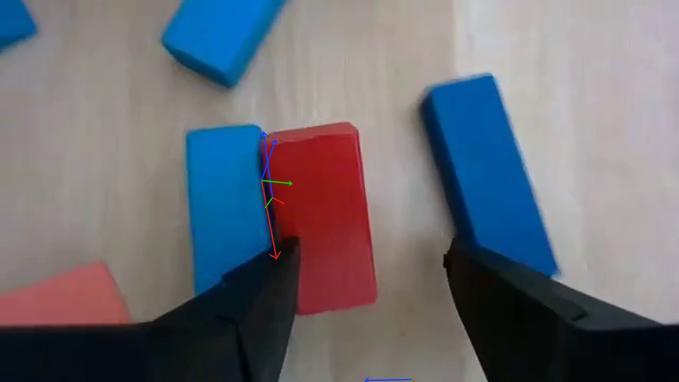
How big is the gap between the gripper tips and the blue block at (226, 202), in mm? 48
